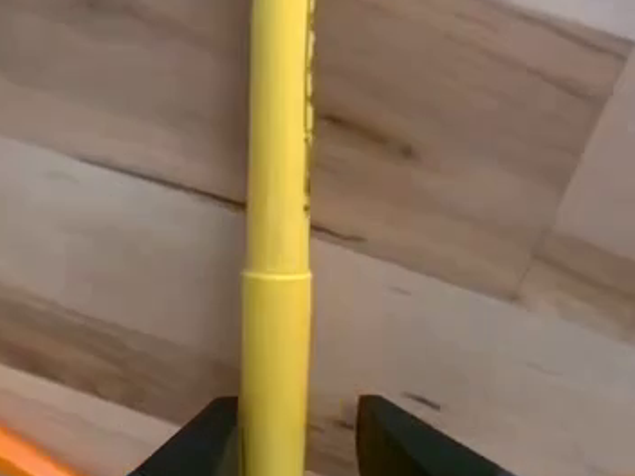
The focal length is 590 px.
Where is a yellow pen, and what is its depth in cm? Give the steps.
Location: (275, 320)
Edge pixels: (243, 305), (311, 307)
Size in pixels = sqrt((311 - 243)**2 + (307 - 305)**2) = 68 px
Real size ~ 1.2 cm
Distance = focal length * real size / size in pixels = 590 * 1.2 / 68 = 10.4 cm
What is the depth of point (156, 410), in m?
0.117
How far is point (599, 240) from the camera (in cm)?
9.7
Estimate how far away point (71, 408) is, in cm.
12.0
